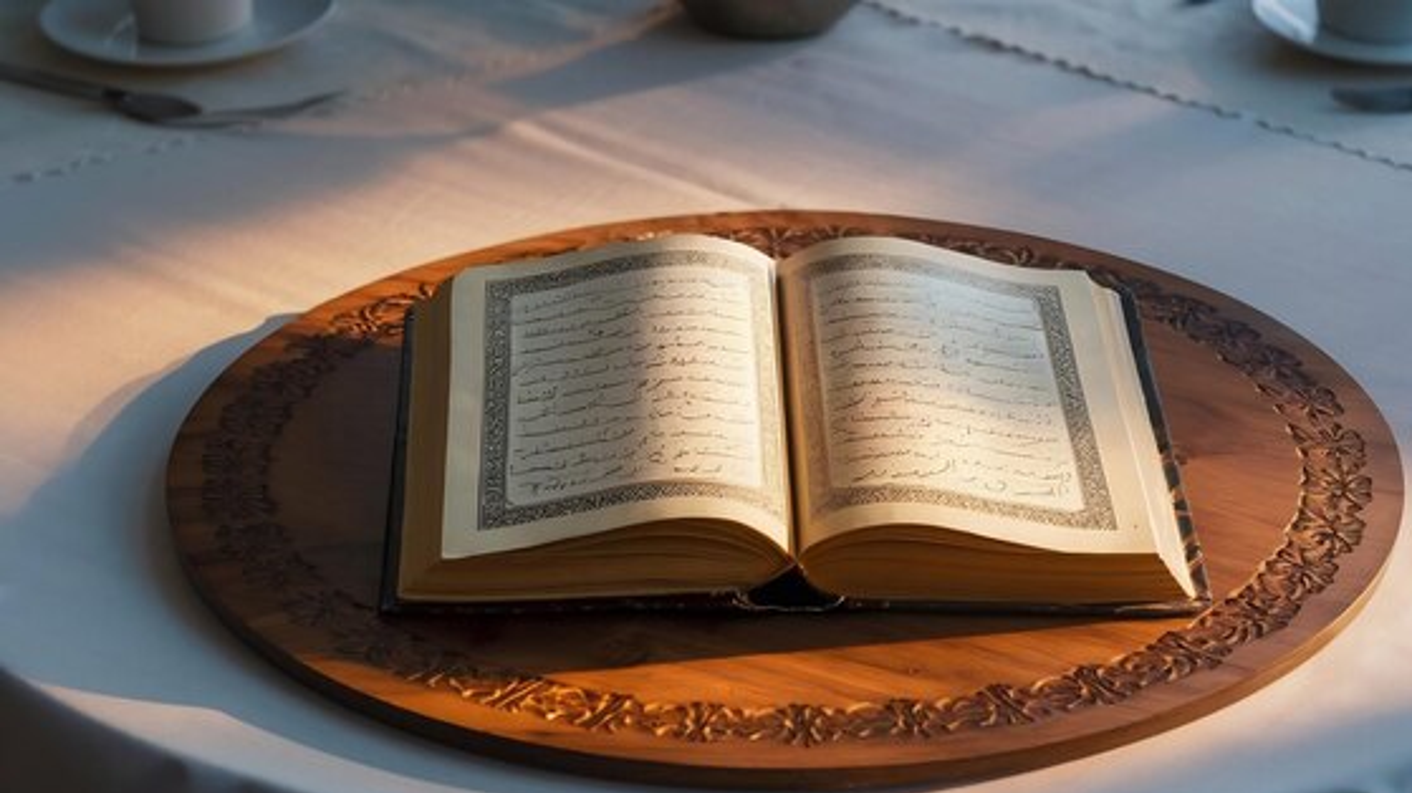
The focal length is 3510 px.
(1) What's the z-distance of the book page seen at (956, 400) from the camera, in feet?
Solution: I'd estimate 4.5 feet.
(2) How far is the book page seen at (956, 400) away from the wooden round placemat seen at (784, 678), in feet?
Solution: About 0.5 feet apart.
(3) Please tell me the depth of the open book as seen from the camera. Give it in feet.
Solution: 4.5 feet or so.
